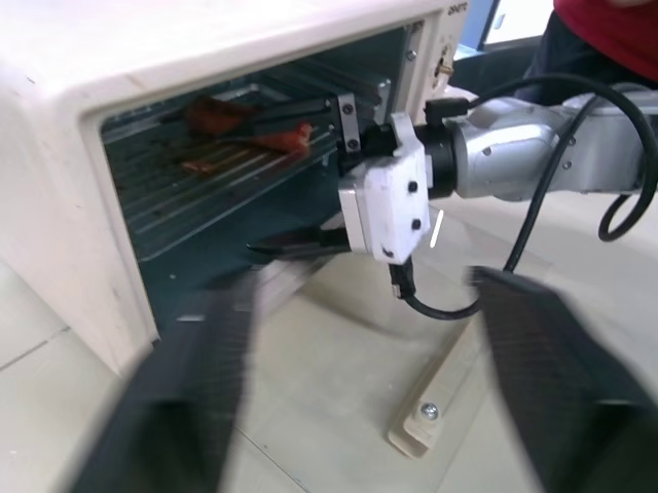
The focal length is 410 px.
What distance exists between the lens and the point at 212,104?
33.1cm

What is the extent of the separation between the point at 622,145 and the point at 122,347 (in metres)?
0.290

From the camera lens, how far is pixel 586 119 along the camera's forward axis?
222 mm

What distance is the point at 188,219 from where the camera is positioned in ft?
0.868

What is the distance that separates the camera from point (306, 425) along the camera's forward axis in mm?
238

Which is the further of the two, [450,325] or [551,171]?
[450,325]

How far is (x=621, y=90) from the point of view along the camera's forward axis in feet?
0.761

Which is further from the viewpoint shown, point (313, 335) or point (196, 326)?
point (313, 335)

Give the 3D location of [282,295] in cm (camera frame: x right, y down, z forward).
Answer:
(-3.2, 3.3, 27.8)

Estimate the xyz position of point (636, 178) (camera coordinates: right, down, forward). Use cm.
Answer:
(17.7, -4.0, 23.1)

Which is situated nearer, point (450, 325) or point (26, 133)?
point (26, 133)

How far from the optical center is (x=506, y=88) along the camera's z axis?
0.252 m

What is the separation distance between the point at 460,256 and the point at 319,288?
133mm

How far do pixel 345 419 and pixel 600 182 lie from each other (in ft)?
0.678

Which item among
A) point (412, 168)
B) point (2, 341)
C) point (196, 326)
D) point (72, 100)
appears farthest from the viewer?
point (2, 341)

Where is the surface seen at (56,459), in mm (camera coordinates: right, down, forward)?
(-146, 113, 213)

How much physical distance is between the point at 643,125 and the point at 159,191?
0.293m

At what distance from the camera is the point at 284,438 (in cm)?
23.2

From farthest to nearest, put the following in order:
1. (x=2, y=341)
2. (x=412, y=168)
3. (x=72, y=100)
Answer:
(x=2, y=341) → (x=412, y=168) → (x=72, y=100)

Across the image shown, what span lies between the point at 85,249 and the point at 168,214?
117mm

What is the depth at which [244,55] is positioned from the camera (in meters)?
0.155

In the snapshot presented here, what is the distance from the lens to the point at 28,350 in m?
0.257

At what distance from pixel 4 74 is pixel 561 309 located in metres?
0.164
